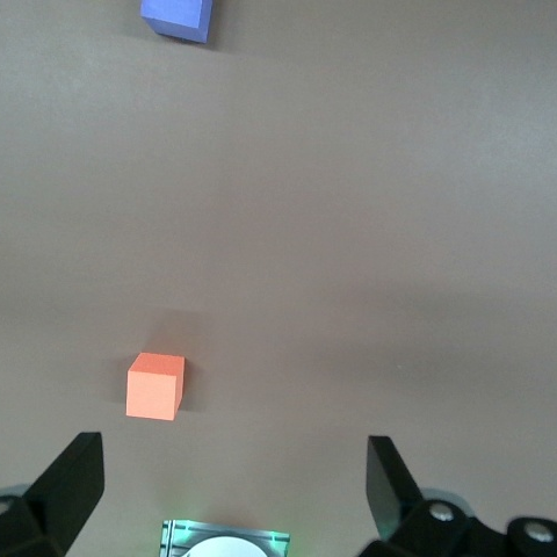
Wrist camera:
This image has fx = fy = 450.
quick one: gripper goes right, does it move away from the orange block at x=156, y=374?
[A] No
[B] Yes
B
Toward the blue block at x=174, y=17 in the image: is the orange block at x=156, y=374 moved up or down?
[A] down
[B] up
B
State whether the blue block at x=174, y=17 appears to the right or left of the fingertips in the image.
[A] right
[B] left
B
